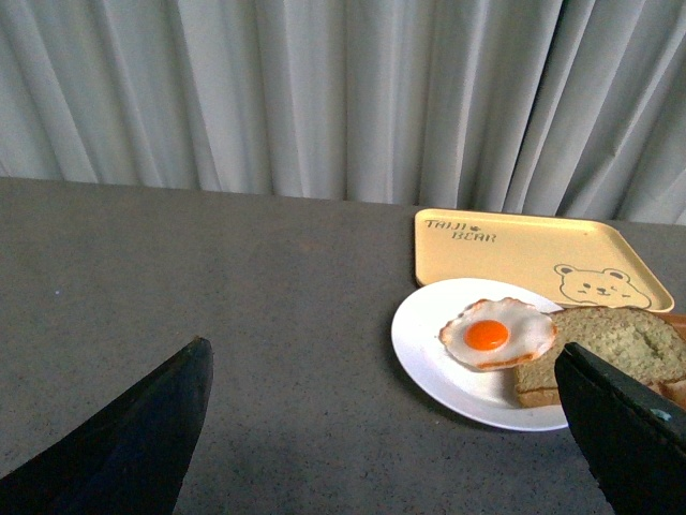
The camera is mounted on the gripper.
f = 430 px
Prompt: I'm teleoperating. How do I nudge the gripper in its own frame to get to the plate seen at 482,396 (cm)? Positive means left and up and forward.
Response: (-11.8, -22.8, +19.6)

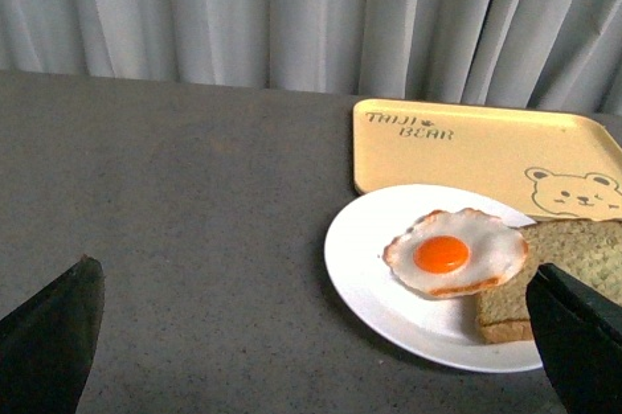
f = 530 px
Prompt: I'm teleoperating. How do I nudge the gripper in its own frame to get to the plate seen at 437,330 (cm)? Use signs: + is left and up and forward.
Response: (-11.9, -22.9, +19.7)

